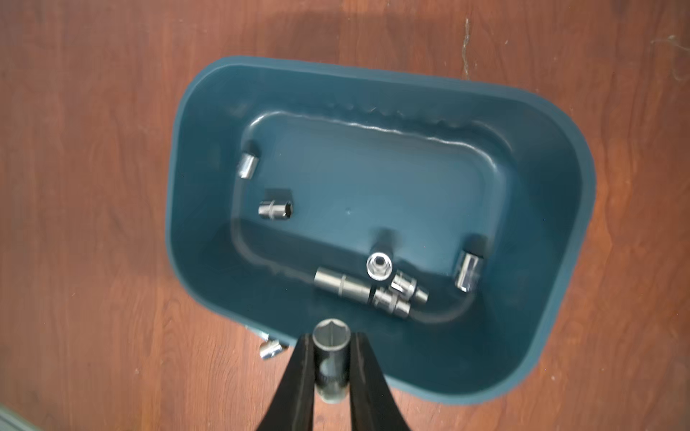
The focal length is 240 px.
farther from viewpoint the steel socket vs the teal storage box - The teal storage box.
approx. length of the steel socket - 3.0 centimetres.
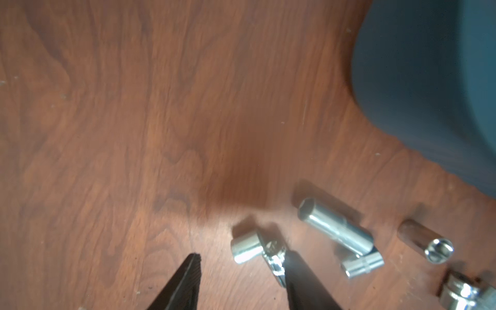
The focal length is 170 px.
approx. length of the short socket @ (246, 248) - 2.1 centimetres.
